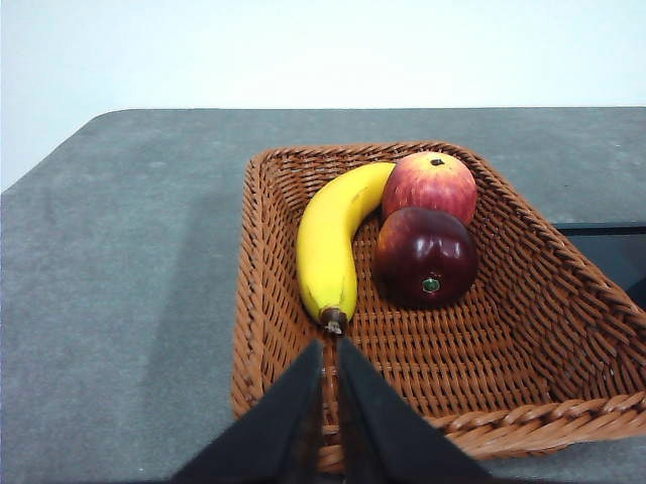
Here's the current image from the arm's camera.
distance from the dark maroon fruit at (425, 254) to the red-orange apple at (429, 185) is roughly 68 mm
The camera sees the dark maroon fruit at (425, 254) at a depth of 272 mm.
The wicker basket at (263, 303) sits 238 mm from the camera.
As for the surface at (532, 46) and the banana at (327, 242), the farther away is the surface at (532, 46).
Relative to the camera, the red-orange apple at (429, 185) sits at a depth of 319 mm.
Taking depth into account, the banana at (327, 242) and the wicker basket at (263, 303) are 70 mm apart.
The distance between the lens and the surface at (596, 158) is 552 mm.
